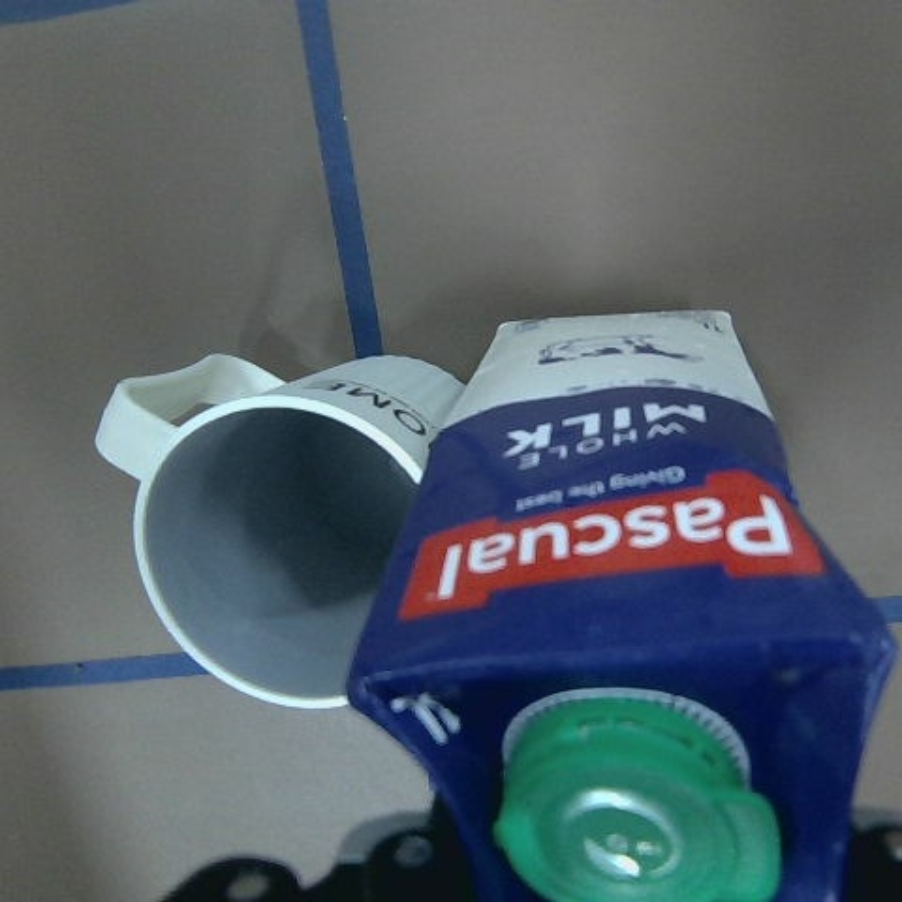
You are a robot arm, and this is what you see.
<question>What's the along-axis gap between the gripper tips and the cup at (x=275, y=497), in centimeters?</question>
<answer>~12.7 centimeters.</answer>
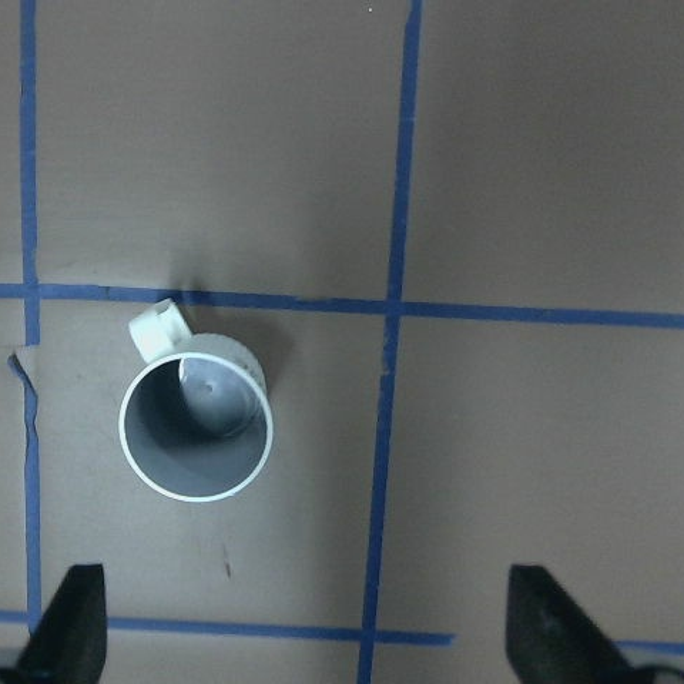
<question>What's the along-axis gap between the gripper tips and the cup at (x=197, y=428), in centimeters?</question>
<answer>~28.7 centimeters.</answer>
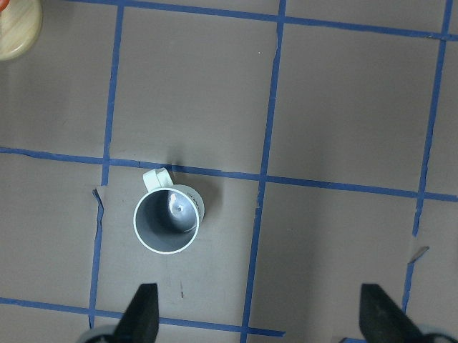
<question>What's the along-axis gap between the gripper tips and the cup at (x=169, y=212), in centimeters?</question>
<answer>~34.1 centimeters.</answer>
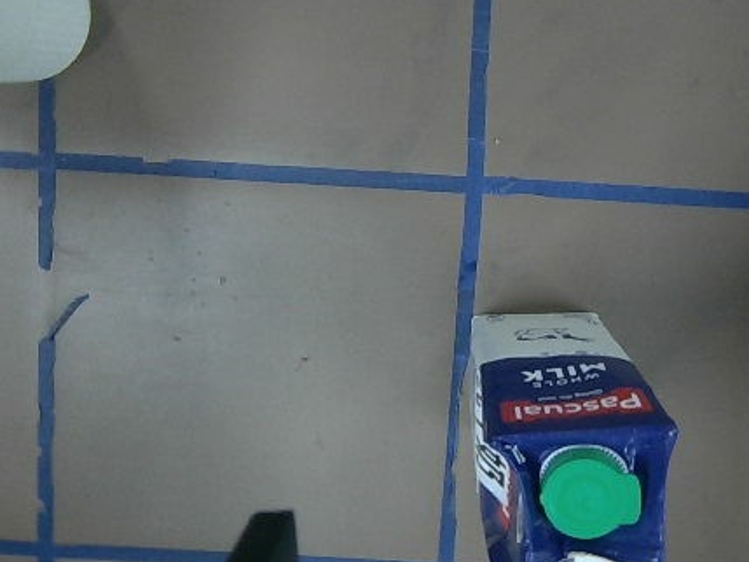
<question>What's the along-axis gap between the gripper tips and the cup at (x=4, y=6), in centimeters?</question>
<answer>~21.7 centimeters.</answer>
